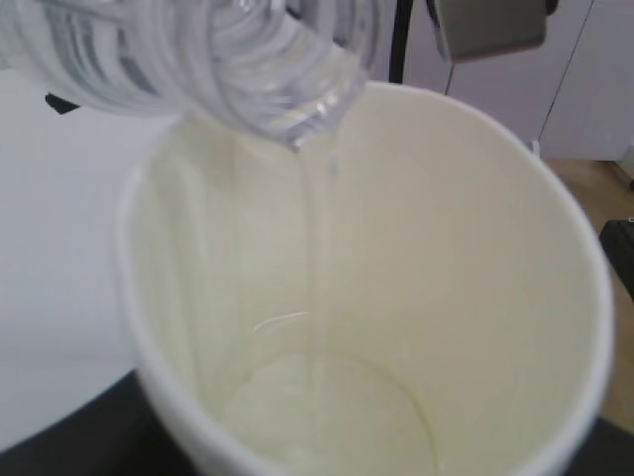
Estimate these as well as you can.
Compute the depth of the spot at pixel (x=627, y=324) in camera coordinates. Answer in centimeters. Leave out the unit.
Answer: 134.4
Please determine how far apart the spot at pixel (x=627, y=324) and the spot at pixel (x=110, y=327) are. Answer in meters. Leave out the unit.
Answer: 1.425
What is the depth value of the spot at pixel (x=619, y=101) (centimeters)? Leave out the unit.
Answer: 182.6
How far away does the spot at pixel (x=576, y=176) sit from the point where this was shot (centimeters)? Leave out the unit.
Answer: 201.4
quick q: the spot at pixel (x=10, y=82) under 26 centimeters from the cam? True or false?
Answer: false
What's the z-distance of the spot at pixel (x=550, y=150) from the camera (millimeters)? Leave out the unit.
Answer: 1962
